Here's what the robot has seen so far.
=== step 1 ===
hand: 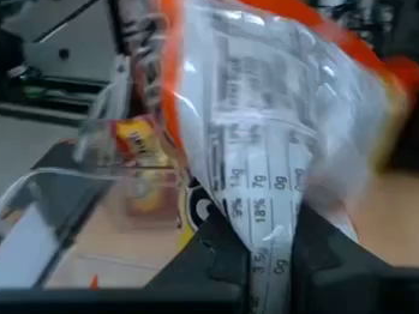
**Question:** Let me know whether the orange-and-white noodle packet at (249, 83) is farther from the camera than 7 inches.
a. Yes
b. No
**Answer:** b

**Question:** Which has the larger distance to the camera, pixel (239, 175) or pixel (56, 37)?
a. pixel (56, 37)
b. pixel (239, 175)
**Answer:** a

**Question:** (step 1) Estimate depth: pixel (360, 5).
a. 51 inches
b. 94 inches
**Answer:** b

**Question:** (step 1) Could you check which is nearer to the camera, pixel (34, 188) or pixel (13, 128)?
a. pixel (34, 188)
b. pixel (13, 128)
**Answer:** a

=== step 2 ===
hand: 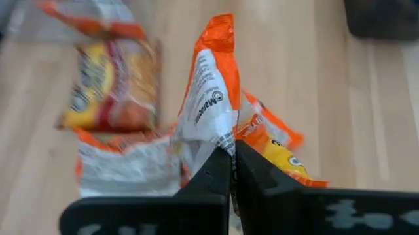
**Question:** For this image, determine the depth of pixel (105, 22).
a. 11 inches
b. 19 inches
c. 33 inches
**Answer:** a

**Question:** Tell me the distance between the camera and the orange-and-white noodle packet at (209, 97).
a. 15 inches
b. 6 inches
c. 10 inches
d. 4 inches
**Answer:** d

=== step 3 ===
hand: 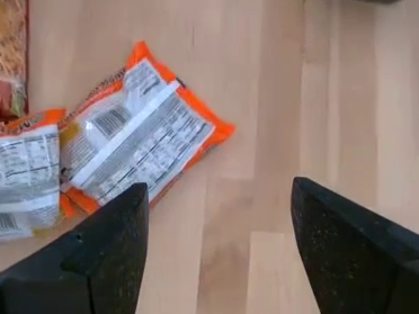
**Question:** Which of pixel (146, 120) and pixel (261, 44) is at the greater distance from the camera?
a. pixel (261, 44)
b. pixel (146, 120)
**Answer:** a

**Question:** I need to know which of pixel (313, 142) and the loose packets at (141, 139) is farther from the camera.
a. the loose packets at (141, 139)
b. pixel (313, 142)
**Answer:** b

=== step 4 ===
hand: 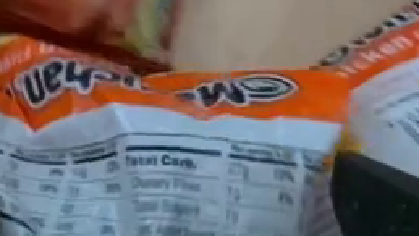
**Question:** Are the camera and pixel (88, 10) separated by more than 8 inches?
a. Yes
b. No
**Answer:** b

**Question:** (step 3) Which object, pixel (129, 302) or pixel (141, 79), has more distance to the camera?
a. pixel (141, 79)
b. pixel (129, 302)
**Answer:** a

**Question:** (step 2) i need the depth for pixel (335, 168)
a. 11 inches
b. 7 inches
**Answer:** a

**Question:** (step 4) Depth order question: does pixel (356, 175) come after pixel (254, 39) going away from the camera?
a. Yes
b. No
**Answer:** b

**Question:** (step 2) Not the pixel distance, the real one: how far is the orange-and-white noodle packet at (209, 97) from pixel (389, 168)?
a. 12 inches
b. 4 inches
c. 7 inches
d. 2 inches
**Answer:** a

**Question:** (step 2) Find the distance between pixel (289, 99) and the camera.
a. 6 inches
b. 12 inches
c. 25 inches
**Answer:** b

